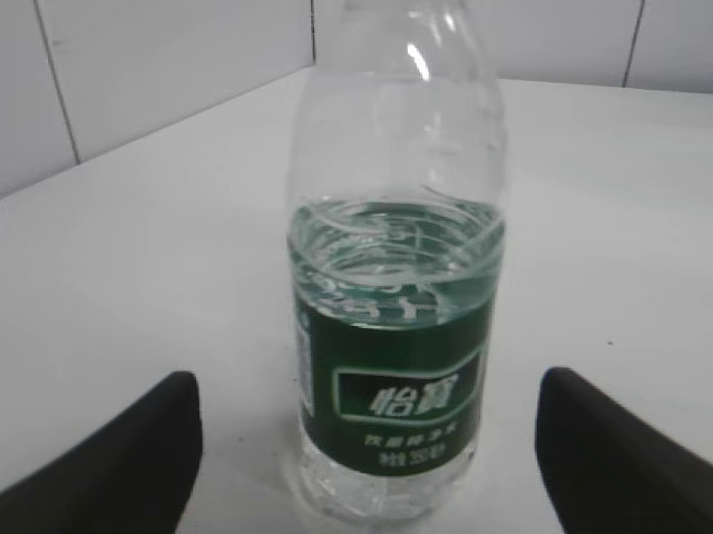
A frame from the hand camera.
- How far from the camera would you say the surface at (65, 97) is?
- 0.430 m
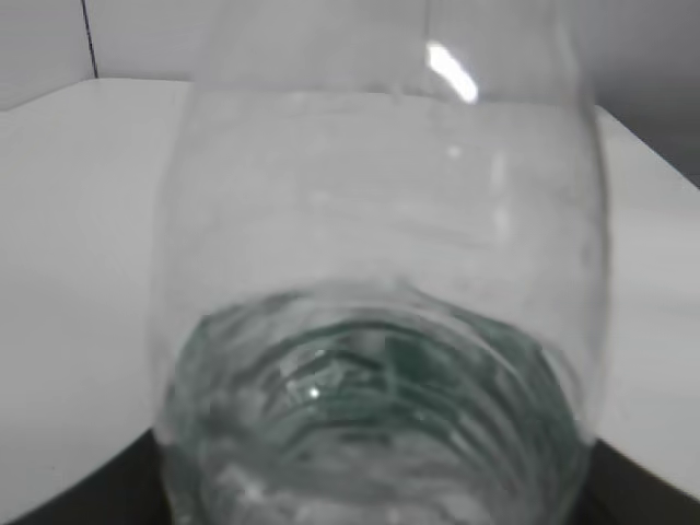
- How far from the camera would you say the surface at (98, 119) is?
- 0.482 m
